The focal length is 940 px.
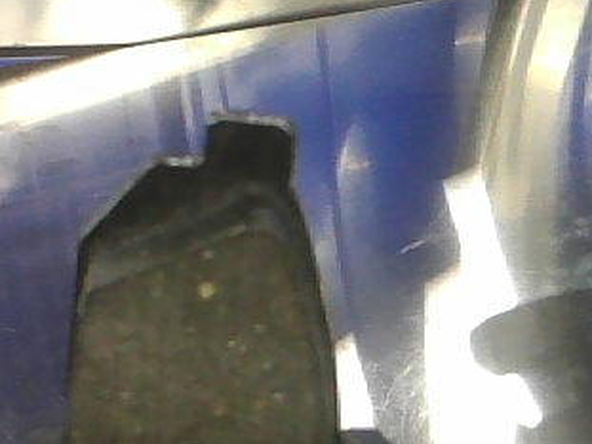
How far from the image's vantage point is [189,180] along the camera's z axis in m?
0.11

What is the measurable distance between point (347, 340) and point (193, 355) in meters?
0.34

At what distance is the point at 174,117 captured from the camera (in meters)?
0.59

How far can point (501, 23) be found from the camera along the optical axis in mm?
716

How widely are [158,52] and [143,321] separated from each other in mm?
562

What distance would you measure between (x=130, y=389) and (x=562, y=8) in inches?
27.28

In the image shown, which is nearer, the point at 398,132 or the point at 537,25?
the point at 398,132

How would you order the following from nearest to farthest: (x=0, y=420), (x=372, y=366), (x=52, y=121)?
(x=0, y=420)
(x=372, y=366)
(x=52, y=121)

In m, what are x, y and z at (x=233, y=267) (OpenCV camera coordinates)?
(-0.007, 0.005, 0.106)

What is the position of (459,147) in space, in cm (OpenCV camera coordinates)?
(9.9, -4.5, 58.6)

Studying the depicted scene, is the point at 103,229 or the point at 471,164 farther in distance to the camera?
the point at 471,164

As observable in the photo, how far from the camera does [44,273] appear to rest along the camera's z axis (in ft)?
1.51

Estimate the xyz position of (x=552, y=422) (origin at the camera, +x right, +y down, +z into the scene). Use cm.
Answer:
(11.1, 8.7, 41.9)

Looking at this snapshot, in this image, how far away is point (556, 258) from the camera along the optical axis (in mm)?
508

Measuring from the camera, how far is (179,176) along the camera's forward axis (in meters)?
0.11

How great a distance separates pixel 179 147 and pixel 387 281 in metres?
0.16

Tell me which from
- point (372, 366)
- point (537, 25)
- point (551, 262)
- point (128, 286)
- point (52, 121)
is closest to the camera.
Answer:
point (128, 286)

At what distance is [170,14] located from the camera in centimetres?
65.7

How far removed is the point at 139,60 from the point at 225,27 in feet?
0.26

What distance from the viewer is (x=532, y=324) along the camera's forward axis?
467 millimetres

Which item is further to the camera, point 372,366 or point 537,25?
point 537,25

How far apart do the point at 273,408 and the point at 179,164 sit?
0.03 m

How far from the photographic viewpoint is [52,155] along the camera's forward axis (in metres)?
0.54
